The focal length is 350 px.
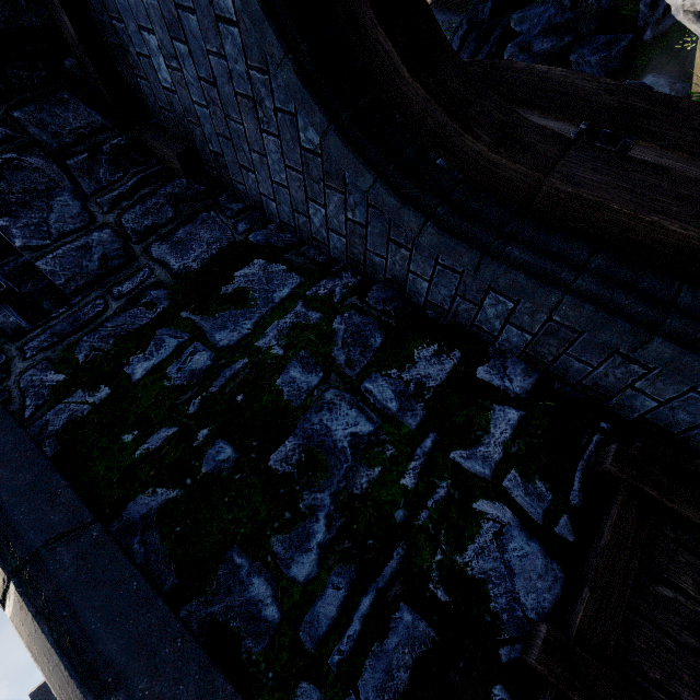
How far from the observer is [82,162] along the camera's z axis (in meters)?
2.88

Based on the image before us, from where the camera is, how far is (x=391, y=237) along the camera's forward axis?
2348 millimetres

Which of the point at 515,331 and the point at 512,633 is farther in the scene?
the point at 515,331

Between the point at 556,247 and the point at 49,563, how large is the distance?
107 inches

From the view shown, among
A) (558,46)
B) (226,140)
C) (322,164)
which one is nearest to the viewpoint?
(322,164)

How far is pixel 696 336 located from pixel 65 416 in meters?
3.29

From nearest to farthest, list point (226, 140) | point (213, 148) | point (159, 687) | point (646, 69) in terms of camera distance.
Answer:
1. point (159, 687)
2. point (226, 140)
3. point (213, 148)
4. point (646, 69)

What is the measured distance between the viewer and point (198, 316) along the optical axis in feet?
8.55

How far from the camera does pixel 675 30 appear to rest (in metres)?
13.7

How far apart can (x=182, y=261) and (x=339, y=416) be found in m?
1.84

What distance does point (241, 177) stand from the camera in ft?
9.73

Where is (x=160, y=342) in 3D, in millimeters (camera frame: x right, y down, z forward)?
(-1347, -50, 2484)

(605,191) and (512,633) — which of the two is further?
(512,633)

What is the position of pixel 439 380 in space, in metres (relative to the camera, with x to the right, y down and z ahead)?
(0.59, 0.20, 2.31)

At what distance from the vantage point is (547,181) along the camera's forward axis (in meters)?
1.56

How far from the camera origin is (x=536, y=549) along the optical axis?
179 cm

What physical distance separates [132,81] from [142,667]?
4038 mm

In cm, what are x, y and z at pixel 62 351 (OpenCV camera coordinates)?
(-197, 1, 240)

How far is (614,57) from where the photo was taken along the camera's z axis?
53.4 ft

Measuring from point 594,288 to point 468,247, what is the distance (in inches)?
22.1

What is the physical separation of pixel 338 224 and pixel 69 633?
2628 mm

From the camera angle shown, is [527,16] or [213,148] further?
[527,16]

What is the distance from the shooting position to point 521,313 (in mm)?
2100
